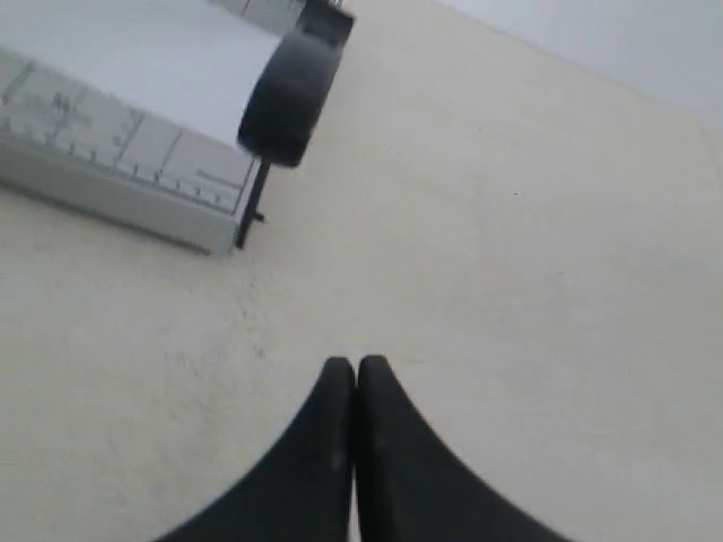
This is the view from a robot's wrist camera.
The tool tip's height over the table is 6.0 inches.
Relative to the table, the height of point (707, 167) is 0.0 inches.
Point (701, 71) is 1.9 inches above the table.
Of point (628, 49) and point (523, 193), point (628, 49) is higher.
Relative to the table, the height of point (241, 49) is 1.6 inches.
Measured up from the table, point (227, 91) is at 1.6 inches.
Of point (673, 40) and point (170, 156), point (673, 40) is higher.
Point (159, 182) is 1.6 inches above the table.
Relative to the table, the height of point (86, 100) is 1.7 inches.
